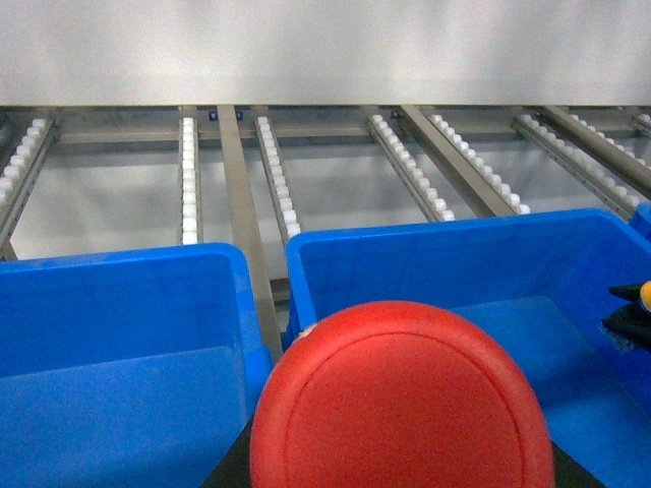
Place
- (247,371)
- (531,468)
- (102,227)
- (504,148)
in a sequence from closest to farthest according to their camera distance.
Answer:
(531,468), (247,371), (102,227), (504,148)

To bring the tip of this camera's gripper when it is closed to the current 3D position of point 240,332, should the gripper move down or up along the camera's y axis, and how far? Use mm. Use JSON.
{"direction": "down", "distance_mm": 41}

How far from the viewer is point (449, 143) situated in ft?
3.036

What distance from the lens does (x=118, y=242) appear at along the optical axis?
42.30 inches

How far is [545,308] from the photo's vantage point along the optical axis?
600 mm

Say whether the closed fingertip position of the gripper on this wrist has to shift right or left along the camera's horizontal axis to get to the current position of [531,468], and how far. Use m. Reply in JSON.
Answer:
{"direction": "right", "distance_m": 0.023}

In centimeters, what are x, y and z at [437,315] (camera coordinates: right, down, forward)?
(1.9, 1.1, 7.6)

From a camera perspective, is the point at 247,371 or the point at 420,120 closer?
the point at 247,371

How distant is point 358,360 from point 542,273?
57.9 centimetres

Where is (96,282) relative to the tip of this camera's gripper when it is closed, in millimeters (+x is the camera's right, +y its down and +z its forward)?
(-227, 2, 271)

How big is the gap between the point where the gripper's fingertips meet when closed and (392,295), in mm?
414

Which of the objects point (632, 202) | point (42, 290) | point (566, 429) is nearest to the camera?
point (42, 290)

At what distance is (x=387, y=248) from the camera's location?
0.447m

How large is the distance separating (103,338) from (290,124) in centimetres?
71.6

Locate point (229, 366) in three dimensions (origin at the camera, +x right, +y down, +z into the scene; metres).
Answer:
(-0.121, 0.127, 0.467)

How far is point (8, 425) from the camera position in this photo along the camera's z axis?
1.324 feet

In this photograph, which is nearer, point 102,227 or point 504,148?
point 102,227

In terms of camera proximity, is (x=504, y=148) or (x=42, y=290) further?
(x=504, y=148)

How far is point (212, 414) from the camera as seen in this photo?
43.0cm

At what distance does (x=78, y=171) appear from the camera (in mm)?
946

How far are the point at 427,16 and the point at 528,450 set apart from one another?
1.076 meters

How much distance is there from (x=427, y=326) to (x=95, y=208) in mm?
1123

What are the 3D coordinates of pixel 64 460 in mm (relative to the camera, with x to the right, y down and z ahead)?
(-258, 196, 389)

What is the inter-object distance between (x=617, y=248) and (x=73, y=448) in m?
0.648

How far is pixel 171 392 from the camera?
440 mm

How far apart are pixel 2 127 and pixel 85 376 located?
2.162 feet

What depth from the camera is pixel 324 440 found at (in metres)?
0.067
